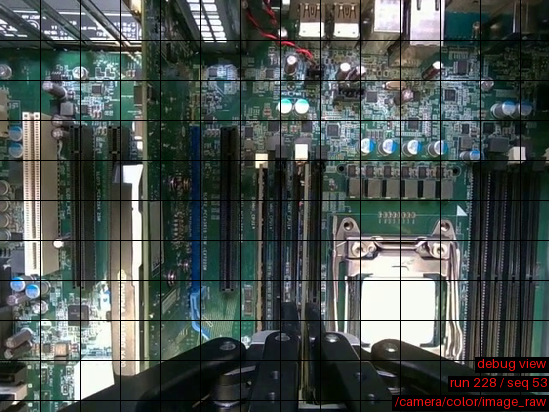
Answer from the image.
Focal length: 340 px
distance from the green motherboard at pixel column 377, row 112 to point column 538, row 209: 10.9cm
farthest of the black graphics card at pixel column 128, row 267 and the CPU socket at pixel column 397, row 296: The CPU socket
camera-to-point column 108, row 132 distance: 18.1cm
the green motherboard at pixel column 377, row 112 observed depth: 19.1cm
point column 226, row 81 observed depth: 18.8cm
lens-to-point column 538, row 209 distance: 19.2cm
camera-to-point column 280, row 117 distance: 19.0cm
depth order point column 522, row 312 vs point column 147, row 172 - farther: Point column 522, row 312
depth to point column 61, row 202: 18.9cm
